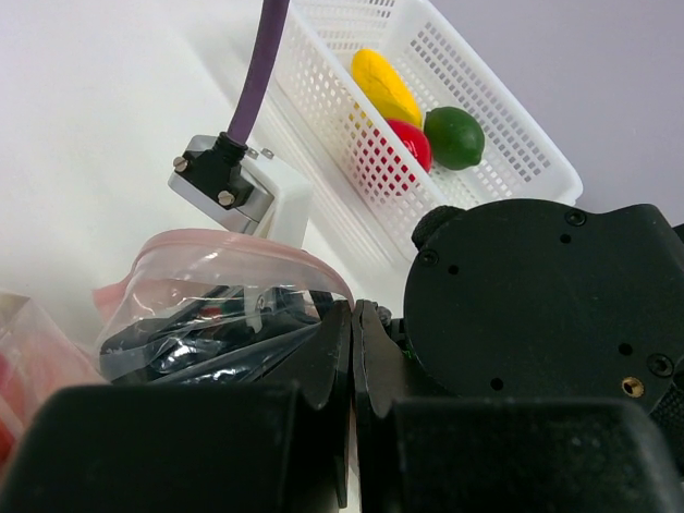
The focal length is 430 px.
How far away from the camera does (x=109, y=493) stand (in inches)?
1.16

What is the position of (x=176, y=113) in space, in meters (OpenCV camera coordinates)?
(-0.154, -0.133, 0.397)

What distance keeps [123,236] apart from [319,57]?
23.0cm

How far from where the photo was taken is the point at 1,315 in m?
0.255

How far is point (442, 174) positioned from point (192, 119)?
307 millimetres

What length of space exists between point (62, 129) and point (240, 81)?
0.619ft

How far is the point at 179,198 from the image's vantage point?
35.4cm

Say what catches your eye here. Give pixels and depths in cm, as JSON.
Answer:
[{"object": "zip-top bag", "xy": [186, 322], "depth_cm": 14.2}]

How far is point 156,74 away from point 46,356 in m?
0.281

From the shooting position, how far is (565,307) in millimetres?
95

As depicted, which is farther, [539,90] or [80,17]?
[539,90]

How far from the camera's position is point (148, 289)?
0.151 metres

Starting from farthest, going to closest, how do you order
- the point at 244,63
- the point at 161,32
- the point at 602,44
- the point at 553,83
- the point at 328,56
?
the point at 553,83 → the point at 602,44 → the point at 244,63 → the point at 161,32 → the point at 328,56

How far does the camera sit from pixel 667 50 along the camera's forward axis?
0.521 m

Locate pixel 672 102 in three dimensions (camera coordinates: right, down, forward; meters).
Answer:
(0.428, -0.199, 0.536)

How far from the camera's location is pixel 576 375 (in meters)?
0.088

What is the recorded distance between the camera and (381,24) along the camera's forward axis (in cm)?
55.0

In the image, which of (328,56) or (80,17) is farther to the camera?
(80,17)
